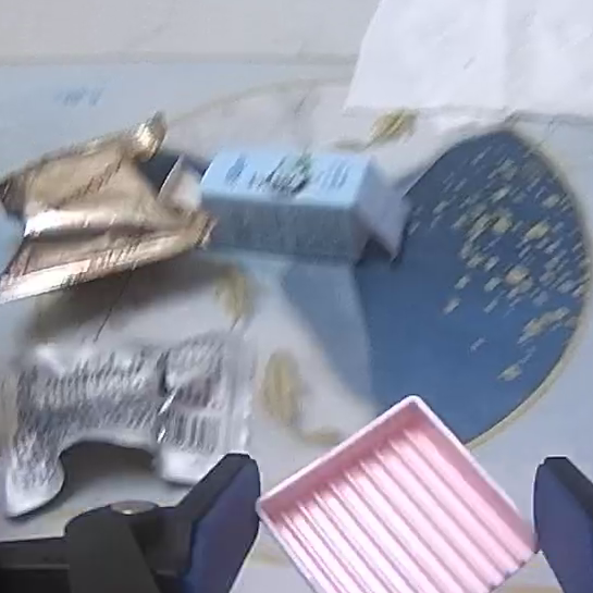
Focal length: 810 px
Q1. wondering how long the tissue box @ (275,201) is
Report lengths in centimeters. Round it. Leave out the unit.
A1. 9

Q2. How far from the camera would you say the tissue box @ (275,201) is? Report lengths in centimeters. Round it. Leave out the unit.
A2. 33

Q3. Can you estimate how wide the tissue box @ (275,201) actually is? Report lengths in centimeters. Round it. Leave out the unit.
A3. 5

